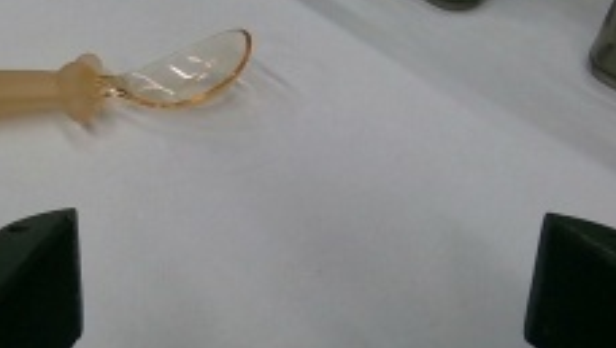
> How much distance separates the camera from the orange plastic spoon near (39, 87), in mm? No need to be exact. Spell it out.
one hundred seventy-five millimetres
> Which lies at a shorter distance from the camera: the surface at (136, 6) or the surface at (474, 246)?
the surface at (474, 246)
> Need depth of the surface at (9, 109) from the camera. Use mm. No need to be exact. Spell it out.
one hundred seventy-five millimetres
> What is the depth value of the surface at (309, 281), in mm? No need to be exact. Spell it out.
one hundred forty-five millimetres
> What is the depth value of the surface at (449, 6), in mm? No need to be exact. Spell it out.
two hundred twelve millimetres
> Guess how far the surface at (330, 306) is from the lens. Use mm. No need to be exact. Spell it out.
one hundred forty-one millimetres
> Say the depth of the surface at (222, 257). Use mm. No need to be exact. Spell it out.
one hundred forty-nine millimetres
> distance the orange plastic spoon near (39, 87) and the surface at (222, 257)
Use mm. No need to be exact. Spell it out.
eighty-two millimetres
